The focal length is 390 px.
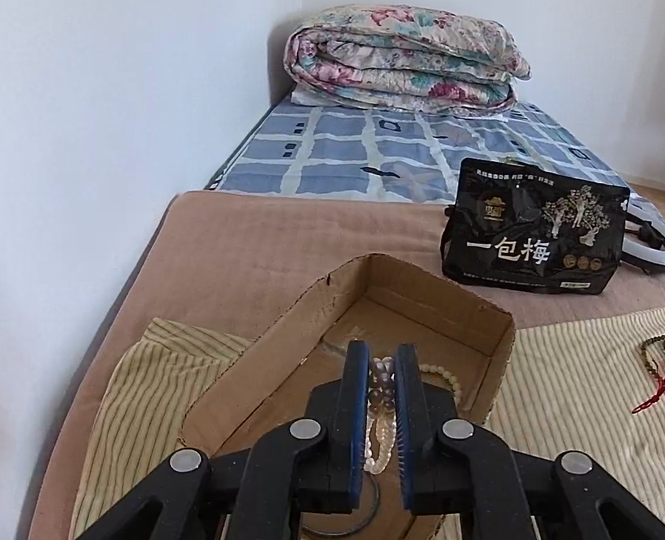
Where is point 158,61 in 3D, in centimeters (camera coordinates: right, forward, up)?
(-24.7, 43.4, 27.8)

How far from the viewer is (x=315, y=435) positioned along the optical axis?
79 millimetres

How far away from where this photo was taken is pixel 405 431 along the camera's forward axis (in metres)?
0.081

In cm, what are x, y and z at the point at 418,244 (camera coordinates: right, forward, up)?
(11.6, 51.5, 3.4)

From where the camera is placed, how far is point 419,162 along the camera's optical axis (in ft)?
2.474

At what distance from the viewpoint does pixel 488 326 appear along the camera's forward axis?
0.345 m

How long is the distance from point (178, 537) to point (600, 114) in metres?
2.048

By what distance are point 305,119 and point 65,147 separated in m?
0.787

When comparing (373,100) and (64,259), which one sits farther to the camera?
(373,100)

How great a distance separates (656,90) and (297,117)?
178.9 cm

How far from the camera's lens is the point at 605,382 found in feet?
1.065

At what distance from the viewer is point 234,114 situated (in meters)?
0.795

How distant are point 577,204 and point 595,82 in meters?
1.525

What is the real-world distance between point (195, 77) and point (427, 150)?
1.703ft

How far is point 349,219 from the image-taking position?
0.555 metres

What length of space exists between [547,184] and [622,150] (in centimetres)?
174.6

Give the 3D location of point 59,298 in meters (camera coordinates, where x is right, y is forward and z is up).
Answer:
(-0.274, 0.314, -0.031)

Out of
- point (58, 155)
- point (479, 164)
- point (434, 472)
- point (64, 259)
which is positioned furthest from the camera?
point (479, 164)

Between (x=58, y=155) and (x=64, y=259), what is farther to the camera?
(x=64, y=259)

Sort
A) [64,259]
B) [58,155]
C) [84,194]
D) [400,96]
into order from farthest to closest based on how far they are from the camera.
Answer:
[400,96]
[84,194]
[64,259]
[58,155]

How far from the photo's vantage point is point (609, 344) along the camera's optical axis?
0.362 metres

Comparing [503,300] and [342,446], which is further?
[503,300]

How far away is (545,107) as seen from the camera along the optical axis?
145.1 centimetres
